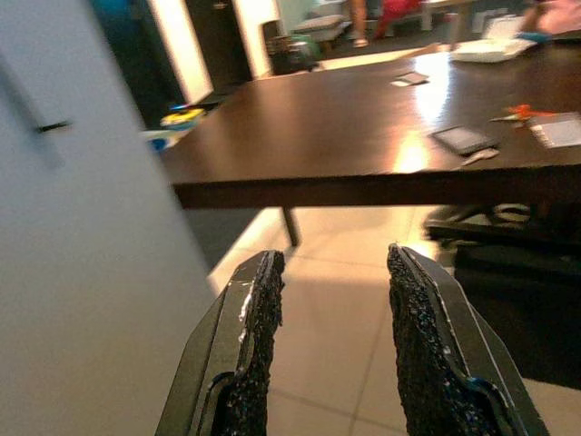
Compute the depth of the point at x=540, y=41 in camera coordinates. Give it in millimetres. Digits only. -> 870
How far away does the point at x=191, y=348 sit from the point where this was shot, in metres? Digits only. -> 0.074
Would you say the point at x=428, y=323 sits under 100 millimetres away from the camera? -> Yes
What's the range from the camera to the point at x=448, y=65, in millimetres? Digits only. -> 892
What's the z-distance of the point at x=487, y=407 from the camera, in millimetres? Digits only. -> 62
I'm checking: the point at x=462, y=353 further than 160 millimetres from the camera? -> No
